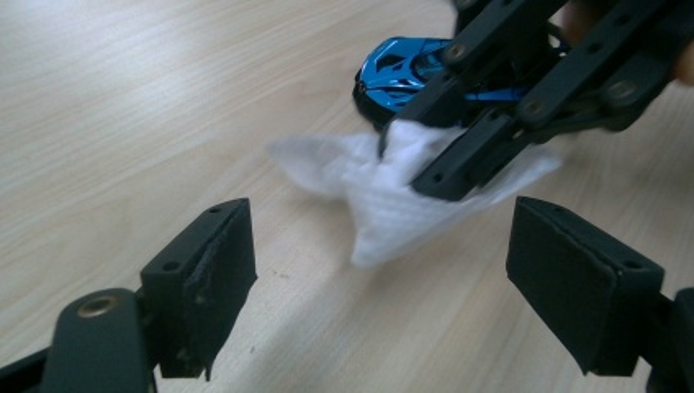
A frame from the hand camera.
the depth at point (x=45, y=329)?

133 millimetres

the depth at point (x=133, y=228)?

159 millimetres

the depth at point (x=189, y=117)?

201 millimetres

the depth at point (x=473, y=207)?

123 millimetres

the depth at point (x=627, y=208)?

199 millimetres

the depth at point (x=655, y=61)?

98 millimetres

